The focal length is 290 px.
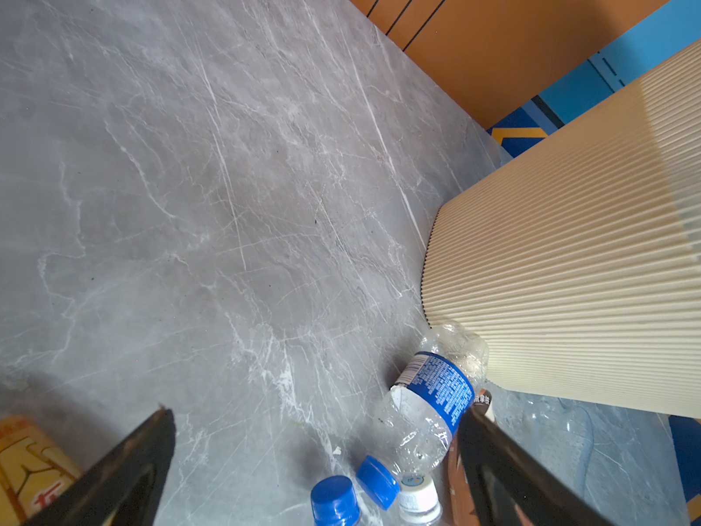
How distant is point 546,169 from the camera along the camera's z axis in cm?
27.7

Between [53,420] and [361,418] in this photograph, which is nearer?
[53,420]

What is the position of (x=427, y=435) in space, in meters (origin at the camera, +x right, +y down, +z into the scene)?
(0.056, 0.121, 0.232)

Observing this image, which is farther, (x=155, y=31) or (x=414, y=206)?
(x=414, y=206)

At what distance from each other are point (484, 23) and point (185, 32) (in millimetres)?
394

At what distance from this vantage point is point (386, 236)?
1.109ft

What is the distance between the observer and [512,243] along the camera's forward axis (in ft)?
0.890

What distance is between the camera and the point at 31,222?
165 mm

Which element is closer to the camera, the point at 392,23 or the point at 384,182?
the point at 384,182

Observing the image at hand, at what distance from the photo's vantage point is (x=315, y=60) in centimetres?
34.6

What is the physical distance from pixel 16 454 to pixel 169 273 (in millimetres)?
115

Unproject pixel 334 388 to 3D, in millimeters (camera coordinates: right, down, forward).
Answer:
(-16, 101, 255)

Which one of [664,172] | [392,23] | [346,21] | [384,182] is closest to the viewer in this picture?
[664,172]

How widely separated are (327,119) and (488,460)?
32.7 cm

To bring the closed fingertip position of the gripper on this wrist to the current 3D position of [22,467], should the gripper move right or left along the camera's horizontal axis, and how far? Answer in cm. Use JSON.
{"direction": "left", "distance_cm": 13.1}

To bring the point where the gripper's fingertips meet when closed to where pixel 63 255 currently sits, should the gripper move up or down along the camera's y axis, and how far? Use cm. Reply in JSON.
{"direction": "up", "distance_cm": 5.4}

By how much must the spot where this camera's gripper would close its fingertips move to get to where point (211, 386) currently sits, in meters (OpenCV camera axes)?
(-0.088, 0.033, 0.108)

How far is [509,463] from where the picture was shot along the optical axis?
7.7 centimetres

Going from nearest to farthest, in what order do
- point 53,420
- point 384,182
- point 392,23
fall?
point 53,420, point 384,182, point 392,23

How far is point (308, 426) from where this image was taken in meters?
0.235

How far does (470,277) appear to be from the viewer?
0.974ft

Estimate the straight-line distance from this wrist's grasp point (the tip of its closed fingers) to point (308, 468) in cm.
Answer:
16.7

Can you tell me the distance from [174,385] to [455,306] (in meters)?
0.254

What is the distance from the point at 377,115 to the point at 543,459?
0.448 meters

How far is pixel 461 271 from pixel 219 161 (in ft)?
0.816

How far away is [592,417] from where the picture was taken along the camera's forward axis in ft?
1.584

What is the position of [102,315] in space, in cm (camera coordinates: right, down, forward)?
(-16.1, 3.2, 17.5)
